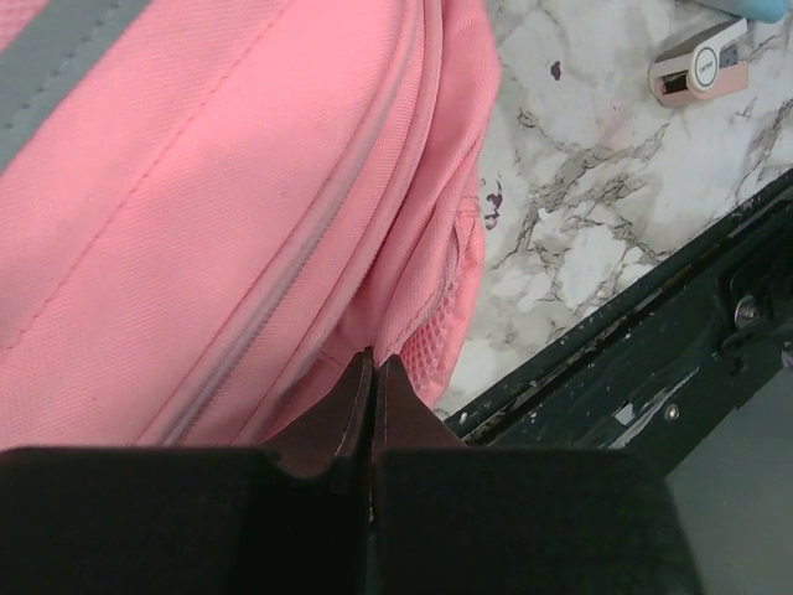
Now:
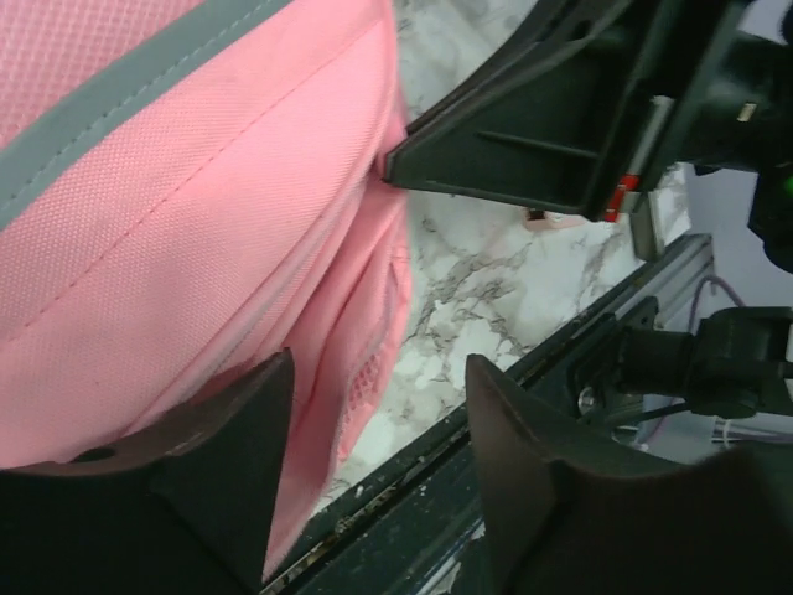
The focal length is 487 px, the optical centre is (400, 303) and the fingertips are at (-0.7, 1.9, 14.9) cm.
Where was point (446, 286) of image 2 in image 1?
[553, 191]
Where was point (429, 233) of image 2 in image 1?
[527, 130]
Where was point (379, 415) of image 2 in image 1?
[478, 342]
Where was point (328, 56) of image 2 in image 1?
out of view
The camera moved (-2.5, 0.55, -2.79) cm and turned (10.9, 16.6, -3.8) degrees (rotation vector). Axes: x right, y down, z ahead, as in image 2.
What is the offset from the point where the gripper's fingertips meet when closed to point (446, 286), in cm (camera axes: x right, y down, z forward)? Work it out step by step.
In image 1: (553, 191)
Lens distortion: small
Without the rotation = (553, 191) rotated by (-10.9, -16.6, 3.8) degrees = (409, 294)
Parallax in x = 409 - 446 = -37 px
Pixels from centre = 409 - 400 = 9 px
Depth = (focal length × move right - pixels from centre × move ahead) / parallax = (487 × (-2.5) - 9 × (-2.79)) / (-37) = (-1217.5 - (-25.11)) / (-37) = -1192.39 / (-37) = 32.2 cm
Right of the camera = (x - centre x) × depth / focal length = (446 - 400) × 32.2 / 487 = 3.0 cm
Down from the camera = (y - centre y) × depth / focal length = (286 - 303) × 32.2 / 487 = -1.1 cm
Offset = (right, down, depth) - fingertips = (3.0, -1.1, 32.2) - (-0.7, 1.9, 14.9) = (3.7, -3.0, 17.3) cm
Is that point where the fingertips would close? no
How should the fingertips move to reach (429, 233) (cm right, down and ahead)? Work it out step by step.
In image 1: (527, 130)
Lens distortion: small
Without the rotation = (527, 130) rotated by (-10.9, -16.6, 3.8) degrees = (388, 237)
Parallax in x = 388 - 429 = -41 px
Pixels from centre = 388 - 400 = -12 px
Depth = (focal length × move right - pixels from centre × move ahead) / parallax = (487 × (-2.5) - (-12) × (-2.79)) / (-41) = (-1217.5 - 33.48) / (-41) = -1250.98 / (-41) = 30.5 cm
Right of the camera = (x - centre x) × depth / focal length = (429 - 400) × 30.5 / 487 = 1.8 cm
Down from the camera = (y - centre y) × depth / focal length = (233 - 303) × 30.5 / 487 = -4.4 cm
Offset = (right, down, depth) - fingertips = (1.8, -4.4, 30.5) - (-0.7, 1.9, 14.9) = (2.5, -6.3, 15.6) cm
Is that point where the fingertips would close? no
